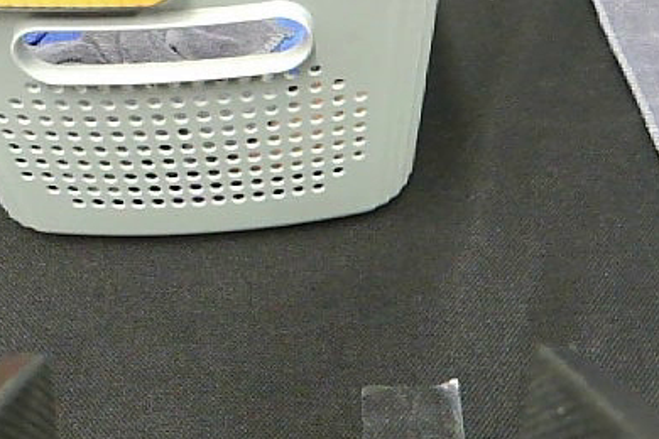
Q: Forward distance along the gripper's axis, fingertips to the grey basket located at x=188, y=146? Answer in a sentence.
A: Moving straight along its axis, the tool tip reaches the level of the grey basket located at x=188, y=146 after 275mm.
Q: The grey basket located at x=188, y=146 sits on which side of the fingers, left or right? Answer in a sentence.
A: Aligning the TCP with the grey basket located at x=188, y=146 requires a shift to the left.
